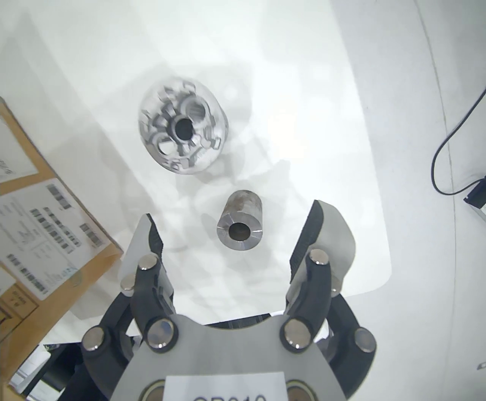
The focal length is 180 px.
the metal sleeve width	3.5 cm
the metal sleeve depth (from camera)	14.4 cm
